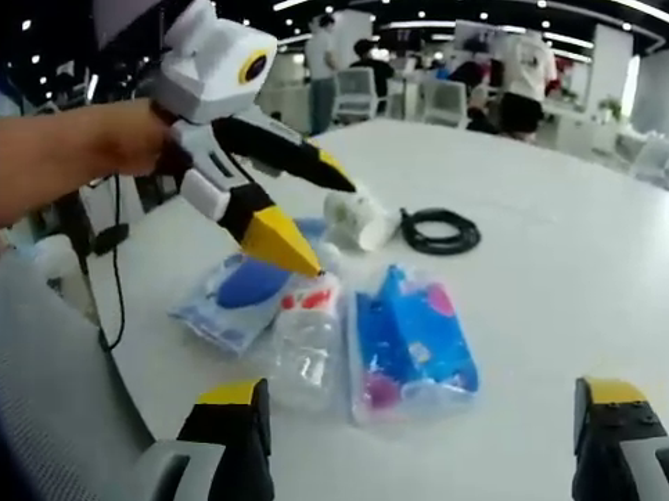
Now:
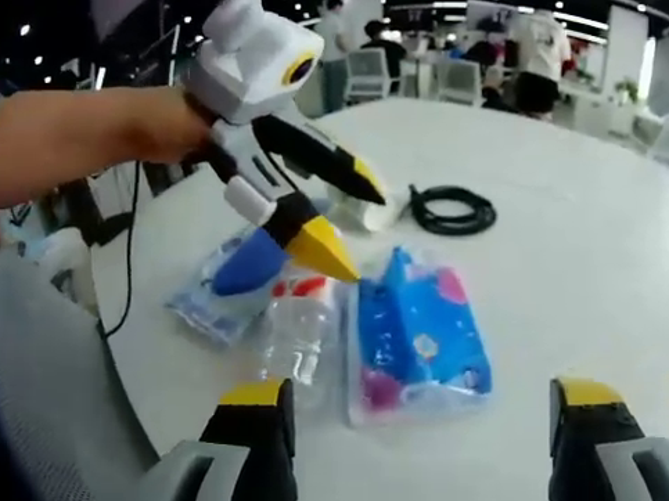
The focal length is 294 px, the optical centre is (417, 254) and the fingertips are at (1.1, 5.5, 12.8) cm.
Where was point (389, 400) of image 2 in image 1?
[389, 399]
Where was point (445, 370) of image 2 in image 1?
[438, 372]
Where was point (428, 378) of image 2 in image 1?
[424, 377]
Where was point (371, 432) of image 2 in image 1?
[373, 429]
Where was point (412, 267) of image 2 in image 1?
[405, 283]
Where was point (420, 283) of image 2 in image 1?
[412, 297]
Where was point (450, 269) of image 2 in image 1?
[439, 284]
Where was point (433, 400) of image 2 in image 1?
[426, 397]
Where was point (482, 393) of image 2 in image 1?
[471, 392]
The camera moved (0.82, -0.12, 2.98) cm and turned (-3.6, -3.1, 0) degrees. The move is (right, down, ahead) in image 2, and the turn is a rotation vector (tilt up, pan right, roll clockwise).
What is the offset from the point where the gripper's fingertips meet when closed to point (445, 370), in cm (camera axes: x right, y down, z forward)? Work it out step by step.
In image 1: (438, 372)
Lens distortion: small
Without the rotation = (438, 372) rotated by (3.6, 3.1, 0) degrees = (453, 352)
Parallax in y = 352 - 370 = -18 px
Pixels from centre = 352 - 254 = 98 px
Depth = (focal length * move down - pixels from centre * move ahead) / parallax = (294 * (-0.12) - 98 * 2.98) / (-18) = (-35.28 - 292.04) / (-18) = -327.32 / (-18) = 18.2 cm
Right of the camera ≈ 1.8 cm
Down from the camera ≈ 7.6 cm
Offset = (right, down, depth) - fingertips = (1.8, 7.6, 18.2) - (1.1, 5.5, 12.8) = (0.7, 2.1, 5.4) cm
If I closed now, would that point be between the fingertips? no
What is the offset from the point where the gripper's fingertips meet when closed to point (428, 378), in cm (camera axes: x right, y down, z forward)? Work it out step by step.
In image 1: (424, 377)
Lens distortion: small
Without the rotation = (424, 377) rotated by (3.6, 3.1, 0) degrees = (440, 356)
Parallax in y = 356 - 378 = -22 px
Pixels from centre = 356 - 254 = 102 px
Depth = (focal length * move down - pixels from centre * move ahead) / parallax = (294 * (-0.12) - 102 * 2.98) / (-22) = (-35.28 - 303.96) / (-22) = -339.24 / (-22) = 15.4 cm
Right of the camera ≈ 0.6 cm
Down from the camera ≈ 6.9 cm
Offset = (right, down, depth) - fingertips = (0.6, 6.9, 15.4) - (1.1, 5.5, 12.8) = (-0.5, 1.4, 2.6) cm
If I closed now, would that point be between the fingertips? no
